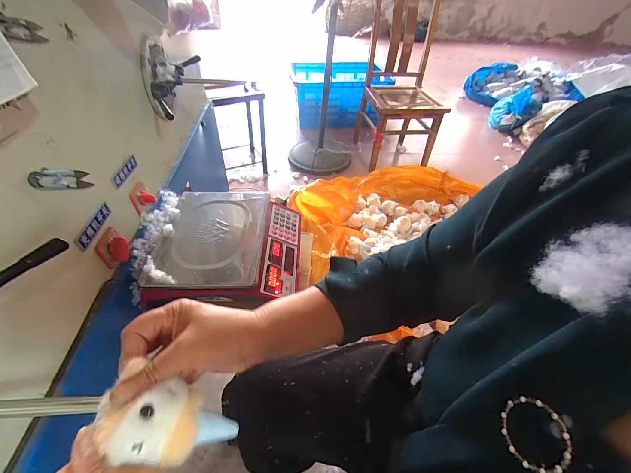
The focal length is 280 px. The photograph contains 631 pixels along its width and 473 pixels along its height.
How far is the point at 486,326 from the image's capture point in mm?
213

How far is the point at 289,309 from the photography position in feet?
0.94

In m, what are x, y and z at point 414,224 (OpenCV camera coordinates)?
(0.487, -0.059, 1.400)

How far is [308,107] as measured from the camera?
204.9 centimetres

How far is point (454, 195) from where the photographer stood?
5.405 ft

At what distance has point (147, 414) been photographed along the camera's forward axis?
20.6 cm

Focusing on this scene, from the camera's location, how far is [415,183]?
5.636ft

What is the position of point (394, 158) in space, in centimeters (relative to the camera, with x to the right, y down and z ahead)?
(59.1, -59.0, 213.4)

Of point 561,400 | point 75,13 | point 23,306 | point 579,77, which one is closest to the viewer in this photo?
point 561,400

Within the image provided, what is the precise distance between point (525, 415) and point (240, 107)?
2.18 metres

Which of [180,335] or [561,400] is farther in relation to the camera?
[180,335]

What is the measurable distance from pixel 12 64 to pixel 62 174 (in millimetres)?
160

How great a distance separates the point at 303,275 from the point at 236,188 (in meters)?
1.04

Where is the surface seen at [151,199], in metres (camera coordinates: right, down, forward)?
(-0.372, -0.085, 0.644)

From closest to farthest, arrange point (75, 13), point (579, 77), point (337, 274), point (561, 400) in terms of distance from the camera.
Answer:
point (561, 400) → point (337, 274) → point (75, 13) → point (579, 77)

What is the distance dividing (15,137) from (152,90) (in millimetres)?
384

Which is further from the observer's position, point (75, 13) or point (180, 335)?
point (75, 13)

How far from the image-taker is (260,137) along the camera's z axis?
5.360ft

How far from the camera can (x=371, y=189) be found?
1637 millimetres

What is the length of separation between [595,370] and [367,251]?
1.11m

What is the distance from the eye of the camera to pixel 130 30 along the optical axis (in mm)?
619

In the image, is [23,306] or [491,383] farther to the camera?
[23,306]

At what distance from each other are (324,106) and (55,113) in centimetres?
188.5
